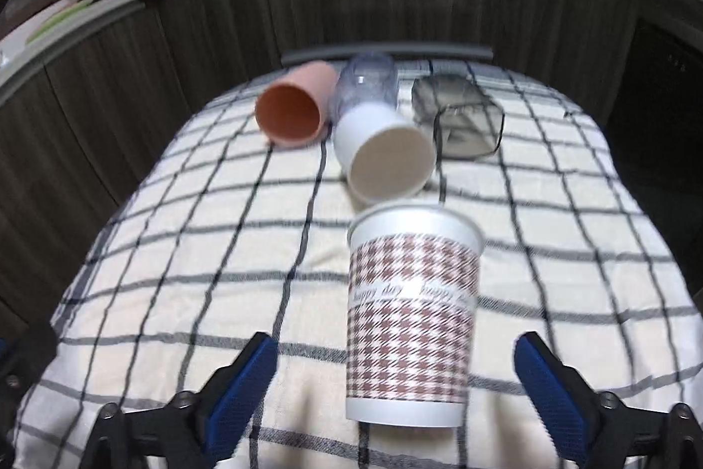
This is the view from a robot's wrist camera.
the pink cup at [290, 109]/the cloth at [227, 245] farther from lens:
The pink cup.
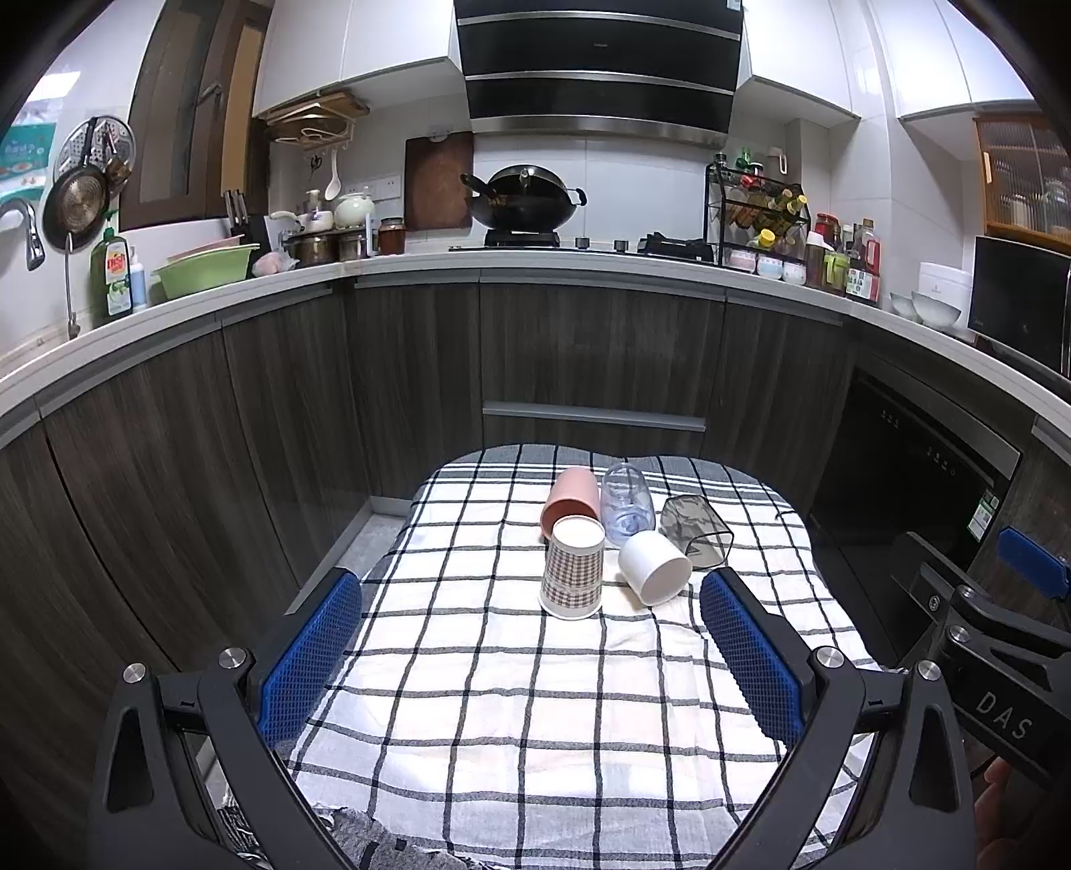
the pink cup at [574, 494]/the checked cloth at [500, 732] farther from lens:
The pink cup.
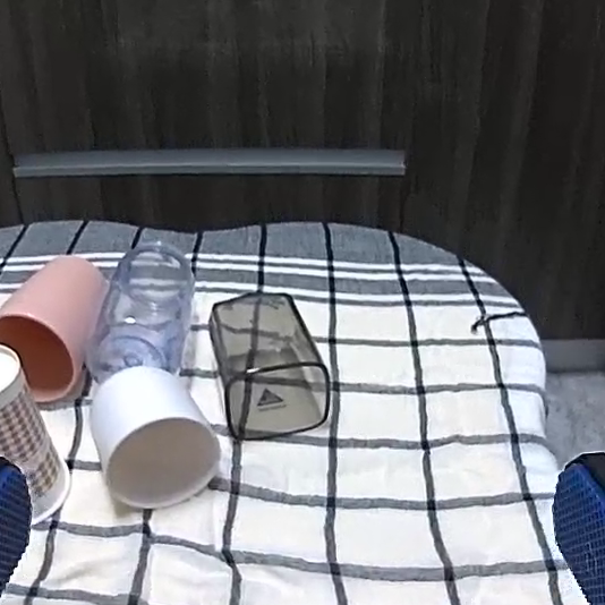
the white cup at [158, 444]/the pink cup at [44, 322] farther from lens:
The pink cup.
